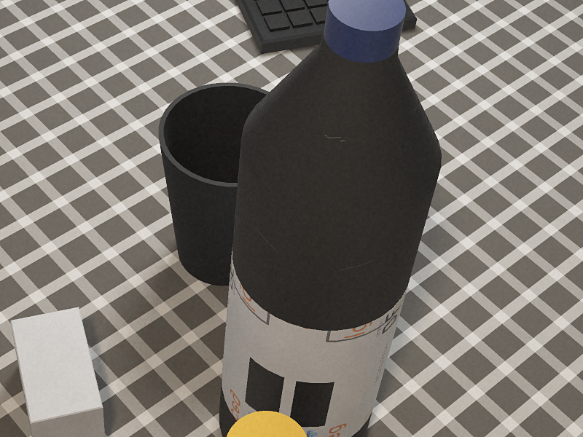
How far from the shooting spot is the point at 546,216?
79.4 centimetres

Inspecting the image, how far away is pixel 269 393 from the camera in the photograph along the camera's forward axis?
1.896ft

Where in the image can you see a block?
(57, 376)

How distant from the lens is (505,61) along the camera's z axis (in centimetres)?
89.6

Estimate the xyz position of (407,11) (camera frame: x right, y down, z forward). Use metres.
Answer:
(0.092, -0.165, 0.903)

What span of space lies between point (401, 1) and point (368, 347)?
18.4cm

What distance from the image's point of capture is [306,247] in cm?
48.3

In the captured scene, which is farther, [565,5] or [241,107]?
[565,5]

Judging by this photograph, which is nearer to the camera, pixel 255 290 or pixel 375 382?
pixel 255 290

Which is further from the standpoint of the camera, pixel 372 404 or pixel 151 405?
pixel 151 405

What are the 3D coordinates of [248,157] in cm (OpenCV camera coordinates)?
(-1.8, -2.6, 48.3)

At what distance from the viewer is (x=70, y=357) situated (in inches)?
24.76

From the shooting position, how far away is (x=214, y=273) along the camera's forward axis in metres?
0.72

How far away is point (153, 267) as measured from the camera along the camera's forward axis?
2.409ft

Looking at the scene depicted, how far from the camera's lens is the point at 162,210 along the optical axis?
76.6 cm

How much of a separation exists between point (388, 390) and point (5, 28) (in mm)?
414

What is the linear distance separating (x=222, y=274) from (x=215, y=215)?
2.65 inches

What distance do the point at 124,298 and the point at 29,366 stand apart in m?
0.11
